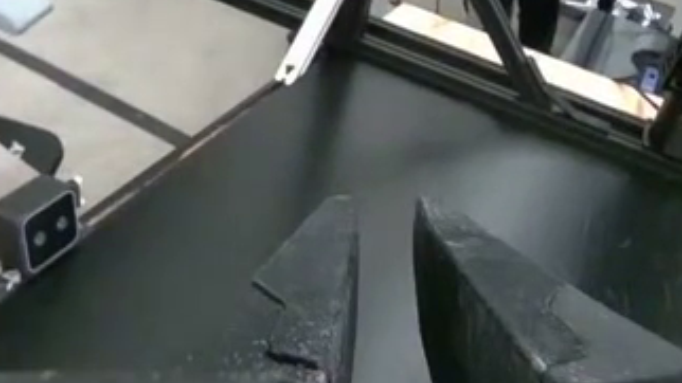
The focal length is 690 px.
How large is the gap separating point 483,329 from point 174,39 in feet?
8.03

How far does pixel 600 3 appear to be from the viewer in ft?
7.50

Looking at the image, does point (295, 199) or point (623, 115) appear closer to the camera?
point (295, 199)

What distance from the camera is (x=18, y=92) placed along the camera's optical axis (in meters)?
1.99

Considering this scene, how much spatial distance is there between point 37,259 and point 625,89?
2.092ft

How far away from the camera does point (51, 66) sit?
6.962 ft

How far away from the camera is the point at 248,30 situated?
8.267 ft

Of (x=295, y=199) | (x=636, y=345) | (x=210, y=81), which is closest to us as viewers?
(x=636, y=345)

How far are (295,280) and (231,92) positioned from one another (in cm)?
213.8

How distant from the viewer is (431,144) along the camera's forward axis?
0.64 meters

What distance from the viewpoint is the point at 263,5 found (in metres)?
0.80

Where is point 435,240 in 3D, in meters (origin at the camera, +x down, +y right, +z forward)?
(0.006, 0.012, 0.092)

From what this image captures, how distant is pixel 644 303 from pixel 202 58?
6.525 ft

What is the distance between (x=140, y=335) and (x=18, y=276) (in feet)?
0.28

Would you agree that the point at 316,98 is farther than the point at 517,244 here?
Yes

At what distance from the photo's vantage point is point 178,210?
512 mm

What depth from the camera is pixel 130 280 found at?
1.488 feet

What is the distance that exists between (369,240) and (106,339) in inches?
7.85

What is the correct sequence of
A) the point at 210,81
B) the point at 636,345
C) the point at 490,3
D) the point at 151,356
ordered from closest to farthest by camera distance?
the point at 636,345
the point at 151,356
the point at 490,3
the point at 210,81

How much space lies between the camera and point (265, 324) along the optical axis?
0.223ft

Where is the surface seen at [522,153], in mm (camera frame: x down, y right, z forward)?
(-37, 171, 653)

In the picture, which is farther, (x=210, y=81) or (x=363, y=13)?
(x=210, y=81)

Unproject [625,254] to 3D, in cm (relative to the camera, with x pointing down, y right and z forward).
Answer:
(5.0, 22.8, 56.2)
